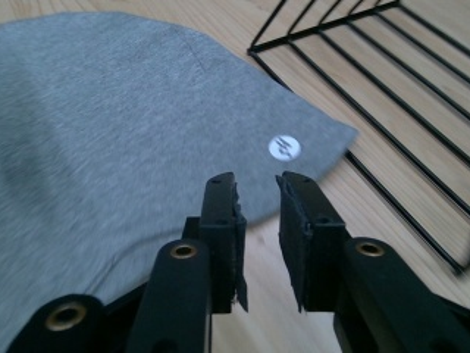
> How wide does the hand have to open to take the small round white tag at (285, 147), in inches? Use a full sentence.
Side to side, the width of the small round white tag at (285, 147) is about 0.7 inches.
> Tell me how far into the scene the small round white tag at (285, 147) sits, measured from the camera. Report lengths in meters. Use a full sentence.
The small round white tag at (285, 147) sits 0.191 meters from the camera.
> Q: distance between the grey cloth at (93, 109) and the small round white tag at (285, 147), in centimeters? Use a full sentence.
The direct distance between the grey cloth at (93, 109) and the small round white tag at (285, 147) works out to 12.1 centimeters.
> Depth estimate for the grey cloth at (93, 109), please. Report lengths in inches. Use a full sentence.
The grey cloth at (93, 109) lies at roughly 7.8 inches from the camera.
